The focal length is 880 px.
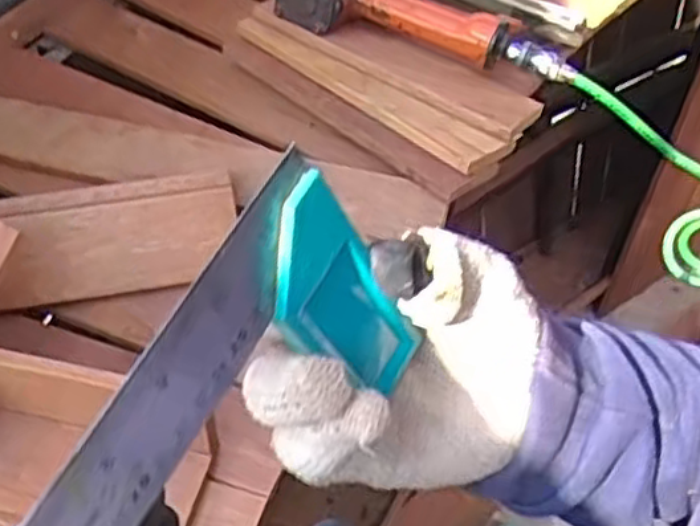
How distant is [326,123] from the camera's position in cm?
74.2

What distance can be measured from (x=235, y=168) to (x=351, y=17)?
0.593 feet

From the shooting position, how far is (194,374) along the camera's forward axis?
0.818ft

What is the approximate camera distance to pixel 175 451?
251 millimetres

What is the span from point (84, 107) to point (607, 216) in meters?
1.22

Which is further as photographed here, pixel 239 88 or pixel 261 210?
pixel 239 88

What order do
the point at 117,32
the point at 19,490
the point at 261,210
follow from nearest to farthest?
the point at 261,210, the point at 19,490, the point at 117,32

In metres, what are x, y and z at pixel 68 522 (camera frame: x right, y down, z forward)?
(-0.073, 0.067, 0.227)

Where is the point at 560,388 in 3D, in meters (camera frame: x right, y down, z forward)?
(0.083, 0.050, 0.347)

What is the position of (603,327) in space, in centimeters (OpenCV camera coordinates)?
(11.3, 2.9, 38.8)

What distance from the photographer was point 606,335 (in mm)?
384

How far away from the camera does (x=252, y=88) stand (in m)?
0.78

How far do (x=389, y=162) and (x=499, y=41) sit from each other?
142 mm

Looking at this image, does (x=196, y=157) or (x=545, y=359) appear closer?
(x=545, y=359)

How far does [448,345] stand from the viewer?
33.8cm

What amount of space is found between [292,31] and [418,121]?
156 millimetres

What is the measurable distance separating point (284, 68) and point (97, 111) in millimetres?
173

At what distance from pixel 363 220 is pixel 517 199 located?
1.06m

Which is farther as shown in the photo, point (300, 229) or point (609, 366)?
point (609, 366)

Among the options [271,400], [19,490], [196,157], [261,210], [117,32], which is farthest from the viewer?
[117,32]

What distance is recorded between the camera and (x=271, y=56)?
0.78 meters

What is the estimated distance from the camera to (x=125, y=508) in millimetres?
241

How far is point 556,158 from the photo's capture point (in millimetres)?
1610
